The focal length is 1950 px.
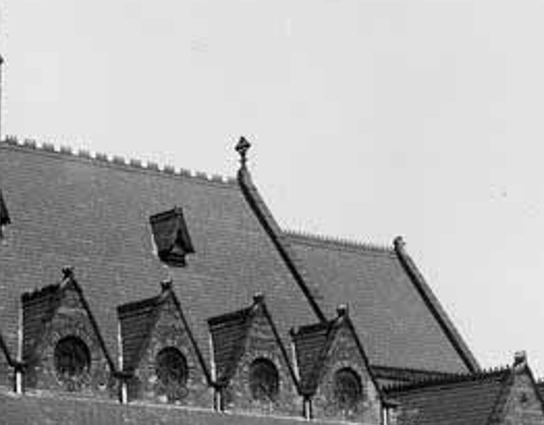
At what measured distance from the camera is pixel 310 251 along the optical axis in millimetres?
60623

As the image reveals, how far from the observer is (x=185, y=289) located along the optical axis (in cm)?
5354

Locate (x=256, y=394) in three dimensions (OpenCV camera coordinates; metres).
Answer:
(-0.41, 4.85, 51.70)

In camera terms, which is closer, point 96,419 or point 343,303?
point 96,419

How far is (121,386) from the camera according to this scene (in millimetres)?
48343

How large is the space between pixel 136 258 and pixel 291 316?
5.78 m

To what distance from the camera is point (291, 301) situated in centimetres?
5678

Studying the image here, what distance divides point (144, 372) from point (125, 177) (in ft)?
26.3

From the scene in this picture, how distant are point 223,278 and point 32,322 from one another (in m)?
9.45

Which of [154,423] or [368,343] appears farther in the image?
[368,343]

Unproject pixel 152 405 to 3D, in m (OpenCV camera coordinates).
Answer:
(-2.99, 4.85, 48.75)

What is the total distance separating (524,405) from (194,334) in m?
9.91

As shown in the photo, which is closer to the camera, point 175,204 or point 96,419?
point 96,419

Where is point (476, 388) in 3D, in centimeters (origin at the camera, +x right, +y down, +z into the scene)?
(579, 501, 5560)

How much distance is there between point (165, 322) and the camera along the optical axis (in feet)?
163

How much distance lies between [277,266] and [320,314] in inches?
77.0

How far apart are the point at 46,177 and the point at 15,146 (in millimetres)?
1184

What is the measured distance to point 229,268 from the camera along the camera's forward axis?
183ft

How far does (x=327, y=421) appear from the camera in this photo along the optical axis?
5336 centimetres

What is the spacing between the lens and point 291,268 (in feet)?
190

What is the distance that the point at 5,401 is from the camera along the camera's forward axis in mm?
45053
